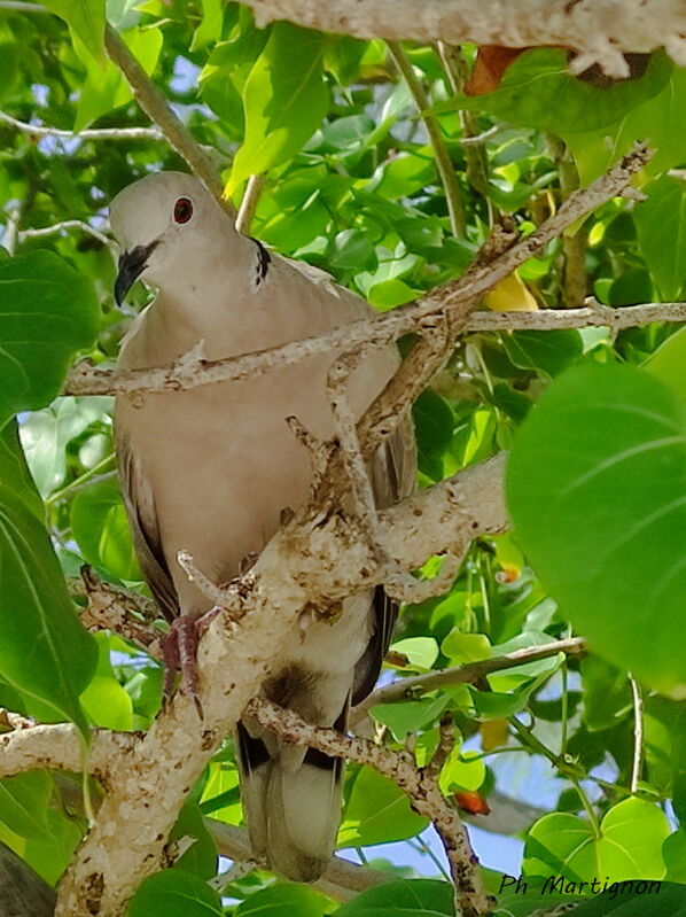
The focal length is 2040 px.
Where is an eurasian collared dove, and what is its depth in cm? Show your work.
Location: (248, 476)
Opposite edges: (191, 178), (317, 872)
Span in pixels = √((317 - 191)² + (872 - 178)²) = 705 px
Physical span ≈ 32.2 cm
Depth = focal length · physical span / span in pixels = 2040 · 32.2 / 705 = 93.2 cm
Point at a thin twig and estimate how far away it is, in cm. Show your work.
Location: (464, 674)
Opposite edges: (353, 708), (583, 642)
Span in pixels = √((583 - 353)² + (708 - 642)²) = 239 px
Physical span ≈ 11.1 cm
Depth = focal length · physical span / span in pixels = 2040 · 11.1 / 239 = 94.7 cm
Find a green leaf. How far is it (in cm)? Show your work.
Location: (562, 94)
Opposite edges: (436, 108), (663, 87)
Span in pixels = √((663 - 436)² + (108 - 87)²) = 228 px
Physical span ≈ 8.3 cm
Depth = focal length · physical span / span in pixels = 2040 · 8.3 / 228 = 74.3 cm
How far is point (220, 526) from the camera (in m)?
0.96
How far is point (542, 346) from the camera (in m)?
0.99
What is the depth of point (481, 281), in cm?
68.5
